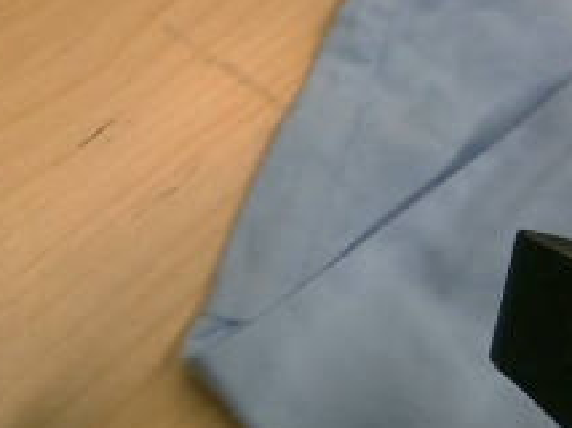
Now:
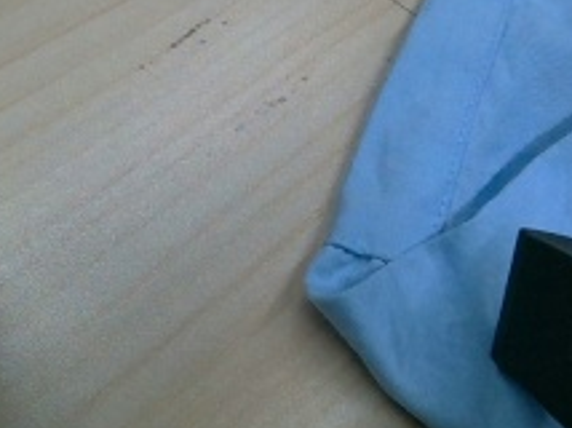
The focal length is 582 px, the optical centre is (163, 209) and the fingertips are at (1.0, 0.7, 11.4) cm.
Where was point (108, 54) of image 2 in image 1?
[27, 153]
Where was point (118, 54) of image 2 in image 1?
[36, 153]
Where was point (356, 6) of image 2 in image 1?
[240, 104]
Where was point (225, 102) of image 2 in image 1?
[127, 193]
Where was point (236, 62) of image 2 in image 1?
[136, 157]
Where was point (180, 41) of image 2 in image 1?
[89, 140]
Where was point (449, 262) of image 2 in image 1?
[302, 327]
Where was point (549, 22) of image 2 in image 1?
[392, 119]
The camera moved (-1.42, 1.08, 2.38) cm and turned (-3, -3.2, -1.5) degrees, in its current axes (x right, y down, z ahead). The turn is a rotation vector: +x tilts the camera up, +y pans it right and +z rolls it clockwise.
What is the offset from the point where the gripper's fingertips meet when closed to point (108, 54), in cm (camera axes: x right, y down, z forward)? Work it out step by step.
Same point in image 1: (27, 153)
Lens distortion: small
Without the rotation = (27, 153) rotated by (3, 3.2, 1.5) degrees = (62, 120)
Disparity in y = 120 - 54 = 66 px
Pixels from centre = 120 - 209 = -89 px
Depth = (focal length × move down - pixels from centre × move ahead) / disparity = (582 × 1.08 - (-89) × 2.38) / 66 = (628.56 - (-211.82)) / 66 = 840.38 / 66 = 12.7 cm
Right of the camera = (x - centre x) × depth / focal length = (108 - 163) × 12.7 / 582 = -1.2 cm
Down from the camera = (y - centre y) × depth / focal length = (54 - 209) × 12.7 / 582 = -3.4 cm
From the fingertips = (right, down, depth) - fingertips = (-1.2, -3.4, 12.7) - (1.0, 0.7, 11.4) = (-2.2, -4.1, 1.3) cm
Between the fingers? no
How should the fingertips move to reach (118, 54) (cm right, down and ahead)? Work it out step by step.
Same point in image 1: (36, 153)
Lens distortion: small
Without the rotation = (36, 153) rotated by (3, 3.2, 1.5) degrees = (71, 120)
Disparity in y = 120 - 54 = 66 px
Pixels from centre = 120 - 209 = -89 px
Depth = (focal length × move down - pixels from centre × move ahead) / disparity = (582 × 1.08 - (-89) × 2.38) / 66 = (628.56 - (-211.82)) / 66 = 840.38 / 66 = 12.7 cm
Right of the camera = (x - centre x) × depth / focal length = (118 - 163) × 12.7 / 582 = -1.0 cm
Down from the camera = (y - centre y) × depth / focal length = (54 - 209) × 12.7 / 582 = -3.4 cm
From the fingertips = (right, down, depth) - fingertips = (-1.0, -3.4, 12.7) - (1.0, 0.7, 11.4) = (-2.0, -4.1, 1.3) cm
Between the fingers? no
